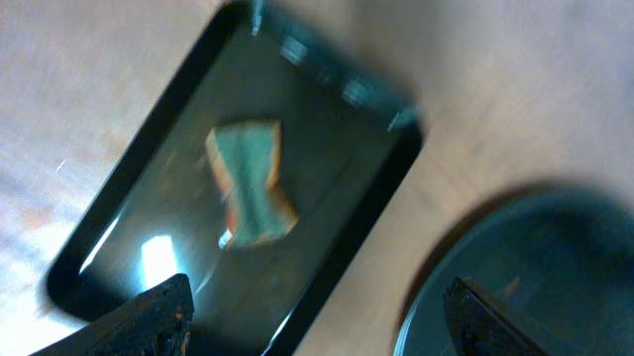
Compared with point (219, 188), is point (585, 110) closer to the camera? Return JSON.
Answer:
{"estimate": false}
Compared with point (574, 135), is point (382, 95) closer to the camera? Return JSON.
Answer:
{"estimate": true}
For the log: distance between point (574, 135) and point (382, 95)? Give it in inches. Round it. Return JSON.
Answer:
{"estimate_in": 9}
